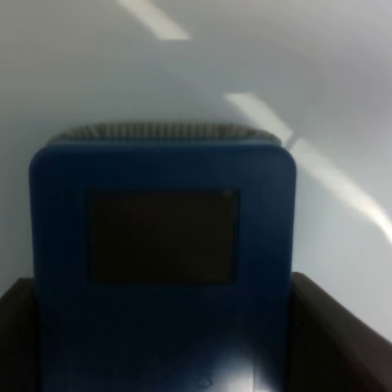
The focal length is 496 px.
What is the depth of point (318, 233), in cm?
12.9
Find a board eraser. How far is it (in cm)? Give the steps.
Location: (162, 245)
Endpoints: (34, 257), (291, 257)
Apparent size = 291 - 34 = 257 px
Actual size ≈ 5.4 cm
Distance = focal length * actual size / apparent size = 496 * 5.4 / 257 = 10.4 cm
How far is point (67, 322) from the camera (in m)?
0.106
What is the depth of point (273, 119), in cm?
12.2
